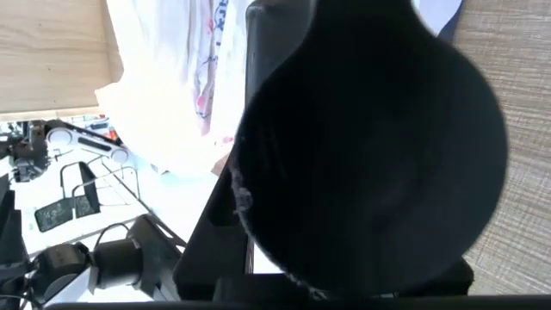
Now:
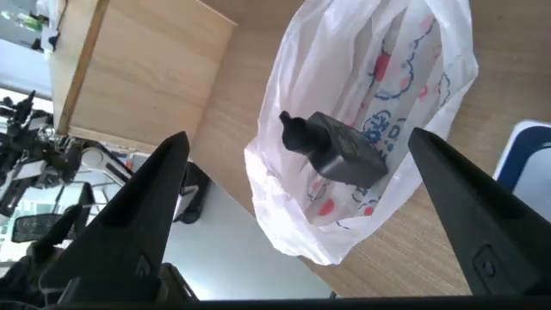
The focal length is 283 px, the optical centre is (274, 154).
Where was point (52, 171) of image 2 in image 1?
[22, 163]
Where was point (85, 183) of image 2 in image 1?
[80, 163]
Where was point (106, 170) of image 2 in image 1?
[81, 146]
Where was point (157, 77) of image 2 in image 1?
[29, 33]
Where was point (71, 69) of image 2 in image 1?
out of view
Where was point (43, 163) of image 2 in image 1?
[9, 158]
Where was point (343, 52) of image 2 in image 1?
out of view
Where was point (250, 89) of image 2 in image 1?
hidden
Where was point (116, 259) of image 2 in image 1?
on the gripper
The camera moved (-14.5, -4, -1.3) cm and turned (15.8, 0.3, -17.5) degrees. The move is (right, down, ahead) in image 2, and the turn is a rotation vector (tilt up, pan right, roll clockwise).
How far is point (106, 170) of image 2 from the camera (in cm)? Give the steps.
Same point in image 1: (81, 146)
Lens distortion: small
With the camera's turn undone = (81, 146) rotated by (-15.8, -0.3, 17.5) degrees = (78, 165)
Disparity in x = 78 - 106 = -28 px
Pixels from centre = 78 - 274 = -196 px
Depth = (focal length × move right - pixels from centre × move ahead) / disparity = (283 × (-14.5) - (-196) × (-1.3)) / (-28) = (-4103.5 - 254.8) / (-28) = -4358.3 / (-28) = 155.7 cm
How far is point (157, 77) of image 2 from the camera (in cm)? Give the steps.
Same point in image 1: (29, 33)
Lens distortion: small
With the camera's turn undone = (29, 33) rotated by (-15.8, -0.3, 17.5) degrees = (84, 56)
Disparity in x = 84 - 157 = -73 px
Pixels from centre = 84 - 274 = -190 px
Depth = (focal length × move right - pixels from centre × move ahead) / disparity = (283 × (-14.5) - (-190) × (-1.3)) / (-73) = (-4103.5 - 247) / (-73) = -4350.5 / (-73) = 59.6 cm
